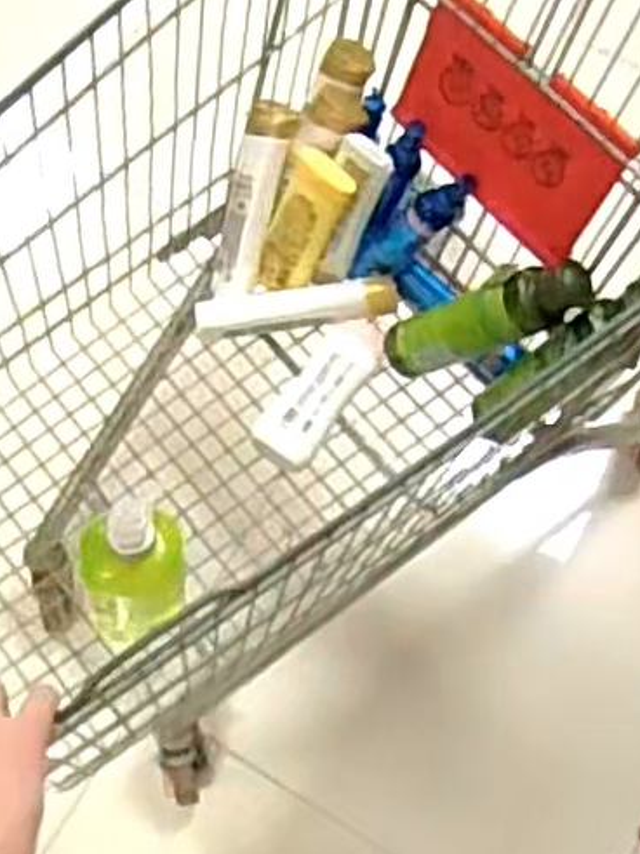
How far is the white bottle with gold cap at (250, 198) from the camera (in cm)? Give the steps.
Edges: (278, 102), (223, 296)
Physical size ≈ 19.7 cm
Size in pixels = √((278 - 223)² + (296 - 102)²) = 202 px
Focal length ≈ 1140 px
Distance from the camera = focal length · physical size / size in pixels = 1140 · 19.7 / 202 = 111.2 cm
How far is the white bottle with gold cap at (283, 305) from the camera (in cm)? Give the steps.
Edges: (194, 321), (397, 295)
Physical size ≈ 20.5 cm
Size in pixels = √((397 - 194)² + (321 - 295)²) = 205 px
Distance from the camera = focal length · physical size / size in pixels = 1140 · 20.5 / 205 = 114.0 cm
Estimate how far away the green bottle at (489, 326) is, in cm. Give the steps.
Edges: (387, 362), (589, 272)
Physical size ≈ 20.2 cm
Size in pixels = √((589 - 387)² + (362 - 272)²) = 221 px
Distance from the camera = focal length · physical size / size in pixels = 1140 · 20.2 / 221 = 104.2 cm
